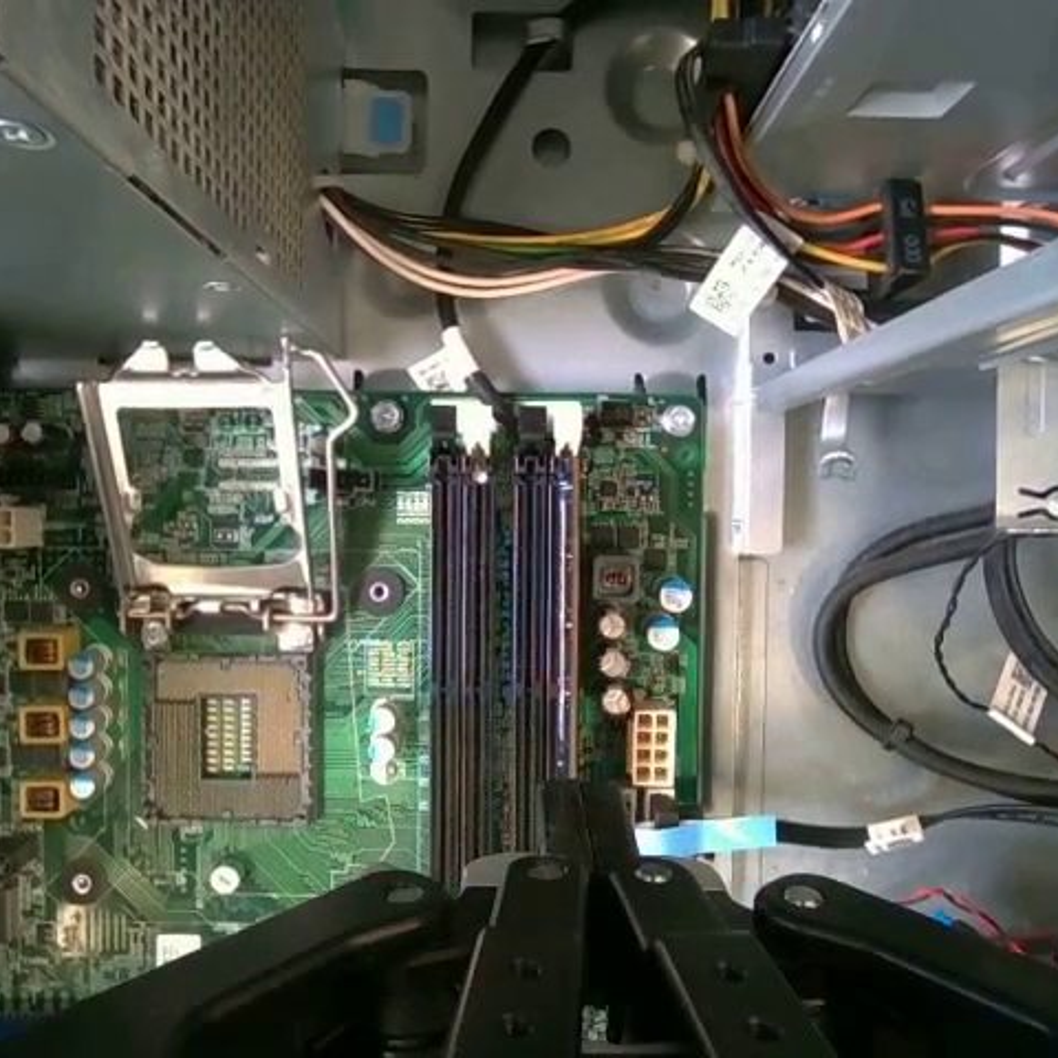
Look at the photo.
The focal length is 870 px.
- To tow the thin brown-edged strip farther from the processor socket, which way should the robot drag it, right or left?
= right
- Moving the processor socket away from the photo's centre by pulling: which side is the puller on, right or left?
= left
